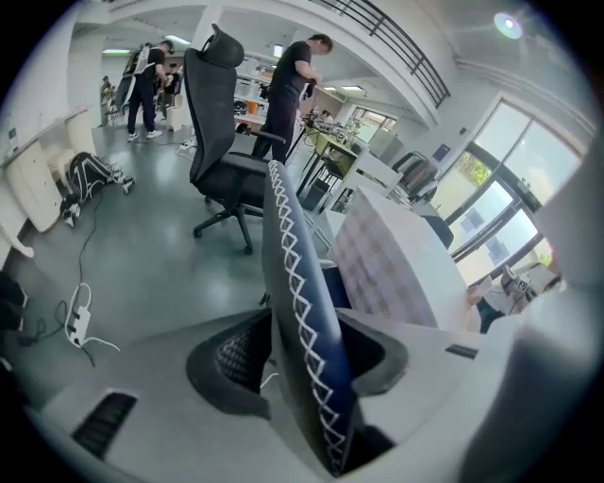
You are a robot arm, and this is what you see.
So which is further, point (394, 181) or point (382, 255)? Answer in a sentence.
The farther one is point (394, 181).
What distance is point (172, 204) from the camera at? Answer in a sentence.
Point (172, 204) sits about 36.3 inches away.
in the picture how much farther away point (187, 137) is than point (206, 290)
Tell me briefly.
by 35.6 inches
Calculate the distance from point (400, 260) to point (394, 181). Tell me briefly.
Estimated: 30.2 inches.
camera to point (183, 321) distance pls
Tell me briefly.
Estimated at 22.4 inches.
